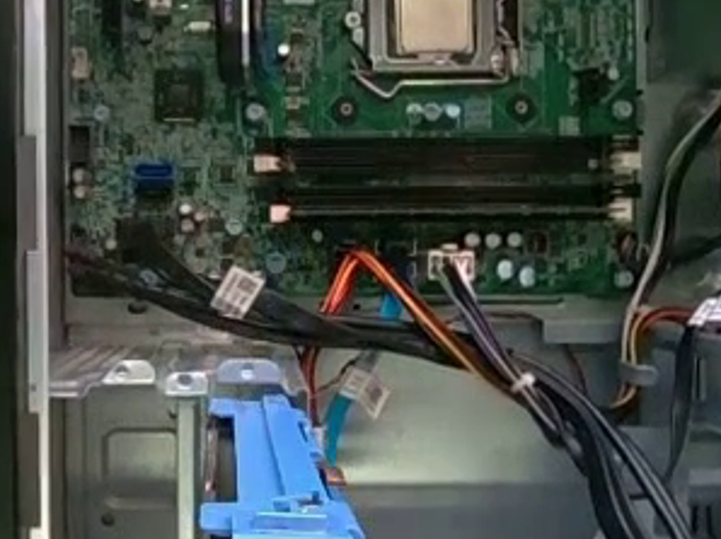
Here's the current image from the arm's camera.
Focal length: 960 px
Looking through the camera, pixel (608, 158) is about 41 cm away.
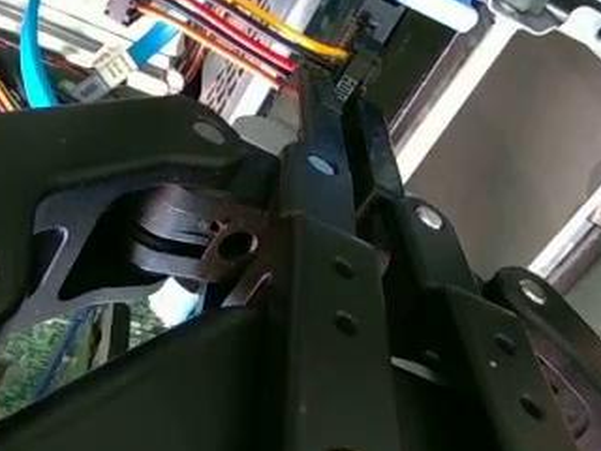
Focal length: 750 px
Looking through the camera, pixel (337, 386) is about 8 cm away.
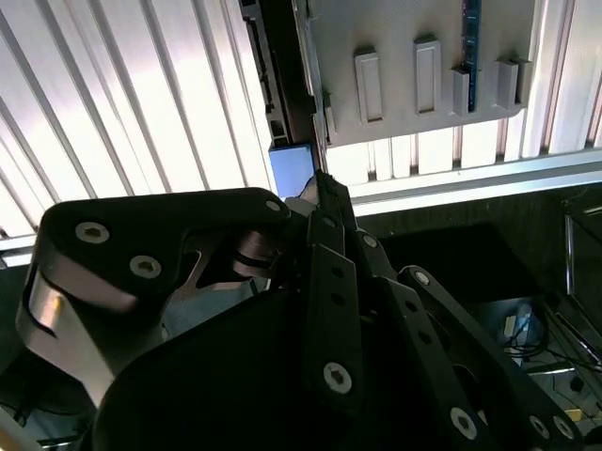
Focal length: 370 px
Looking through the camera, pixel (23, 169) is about 36 cm away.
